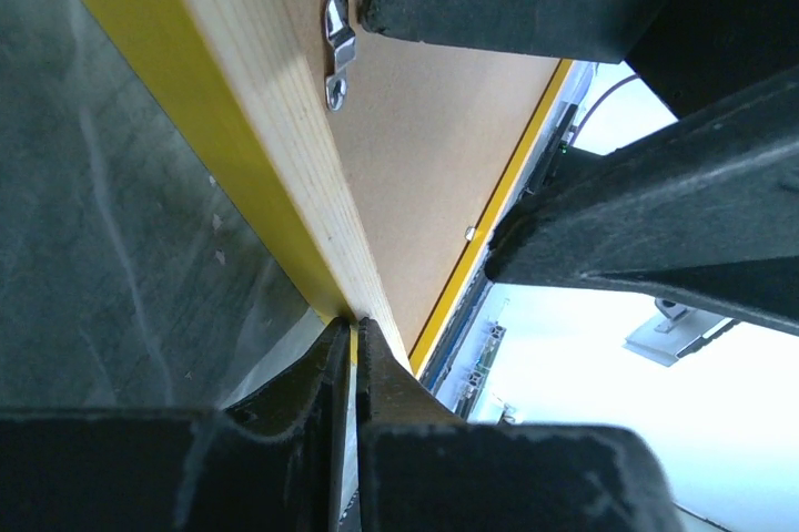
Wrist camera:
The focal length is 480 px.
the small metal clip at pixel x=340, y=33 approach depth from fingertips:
2.5 centimeters
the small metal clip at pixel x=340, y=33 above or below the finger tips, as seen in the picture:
above
